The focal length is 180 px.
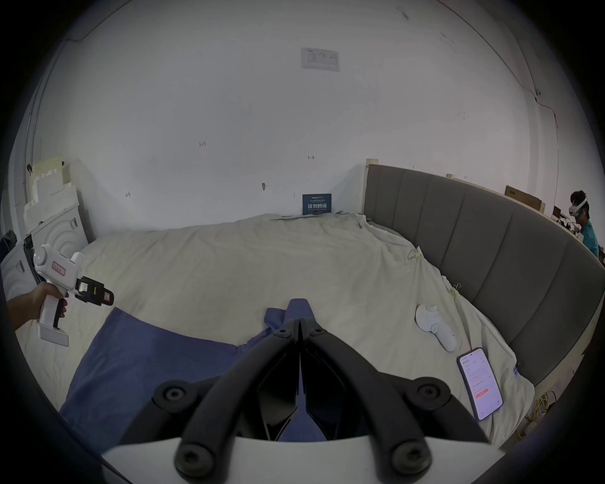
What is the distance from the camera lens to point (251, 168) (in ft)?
2.98

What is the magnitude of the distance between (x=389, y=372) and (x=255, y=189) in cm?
99.3

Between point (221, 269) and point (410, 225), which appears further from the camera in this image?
point (410, 225)

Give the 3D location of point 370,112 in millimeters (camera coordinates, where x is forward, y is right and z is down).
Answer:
(840, 402, -782)

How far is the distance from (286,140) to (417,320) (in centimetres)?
97.7

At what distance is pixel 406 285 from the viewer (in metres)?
0.43

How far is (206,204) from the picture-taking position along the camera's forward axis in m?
0.95

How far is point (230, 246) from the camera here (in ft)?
2.18

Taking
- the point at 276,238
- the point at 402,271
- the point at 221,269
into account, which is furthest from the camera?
the point at 276,238

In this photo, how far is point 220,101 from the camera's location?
70.6 cm

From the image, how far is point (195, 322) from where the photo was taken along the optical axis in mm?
338

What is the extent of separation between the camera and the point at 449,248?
0.41m

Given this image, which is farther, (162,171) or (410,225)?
(162,171)

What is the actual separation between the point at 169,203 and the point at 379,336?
122.4 cm

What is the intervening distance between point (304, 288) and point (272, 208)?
685mm

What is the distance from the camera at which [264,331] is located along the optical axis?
13.07 inches

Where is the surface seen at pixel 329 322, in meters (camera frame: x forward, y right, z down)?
(0.352, 0.056, 0.169)

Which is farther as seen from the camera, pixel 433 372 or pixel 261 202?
pixel 261 202

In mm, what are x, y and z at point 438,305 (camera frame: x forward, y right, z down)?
(345, 337, 158)

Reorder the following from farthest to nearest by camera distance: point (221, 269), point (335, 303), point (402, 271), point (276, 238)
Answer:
1. point (276, 238)
2. point (221, 269)
3. point (402, 271)
4. point (335, 303)

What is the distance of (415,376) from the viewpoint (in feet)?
0.73

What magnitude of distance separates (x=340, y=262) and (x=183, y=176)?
3.195ft

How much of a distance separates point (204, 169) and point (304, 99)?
2.229 feet
